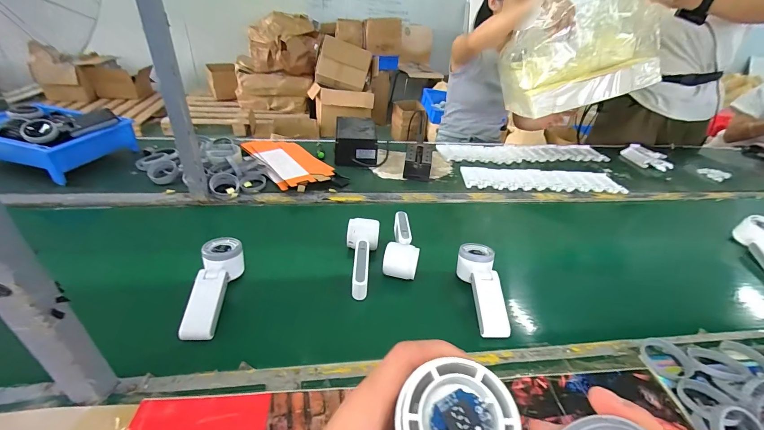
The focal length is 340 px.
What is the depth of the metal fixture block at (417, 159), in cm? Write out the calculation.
Edges: (420, 142), (416, 180)
Physical span ≈ 9.8 cm
Apparent span = sqrt((420 - 416)^2 + (180 - 142)^2) = 38 px
Distance from the camera = focal length * physical span / apparent span = 340 * 9.8 / 38 = 87.7 cm
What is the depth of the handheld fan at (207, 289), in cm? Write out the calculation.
Edges: (228, 237), (199, 340)
Physical span ≈ 16.3 cm
Apparent span = sqrt((228 - 199)^2 + (340 - 237)^2) = 107 px
Distance from the camera = focal length * physical span / apparent span = 340 * 16.3 / 107 = 51.8 cm
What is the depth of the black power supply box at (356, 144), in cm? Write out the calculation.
Edges: (355, 117), (355, 166)
Physical span ≈ 13.6 cm
Apparent span = 166 - 117 = 49 px
Distance from the camera = focal length * physical span / apparent span = 340 * 13.6 / 49 = 94.4 cm
